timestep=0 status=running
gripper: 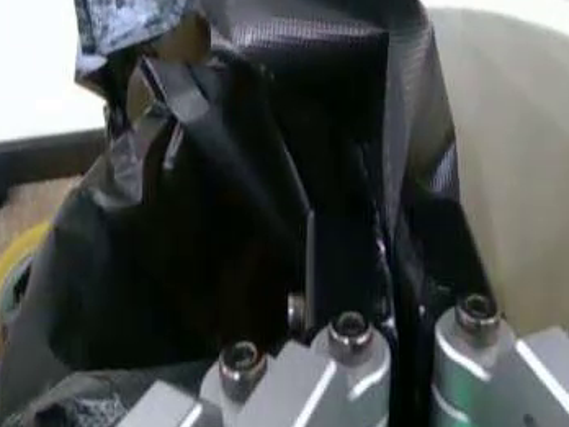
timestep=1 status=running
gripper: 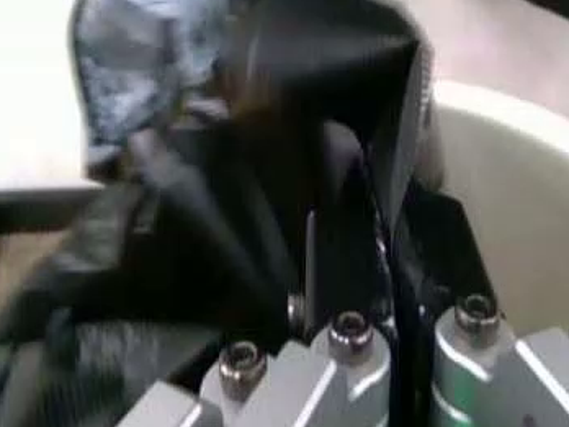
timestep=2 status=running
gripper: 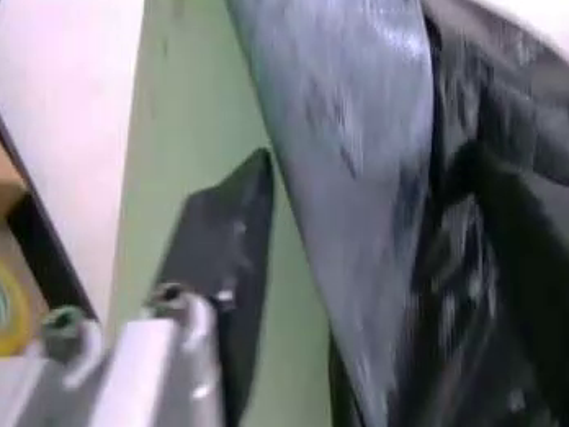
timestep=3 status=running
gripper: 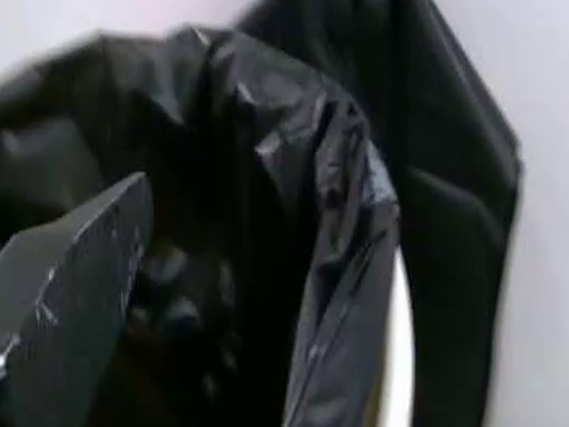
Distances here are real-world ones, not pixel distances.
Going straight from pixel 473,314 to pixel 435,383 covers 0.051 m.
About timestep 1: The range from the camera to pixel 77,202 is 0.603 m.
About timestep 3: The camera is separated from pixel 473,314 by 0.362 m.
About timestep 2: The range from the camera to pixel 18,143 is 0.736 m.
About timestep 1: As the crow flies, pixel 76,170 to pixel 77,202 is 0.039 m.
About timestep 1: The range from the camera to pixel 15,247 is 0.639 m.
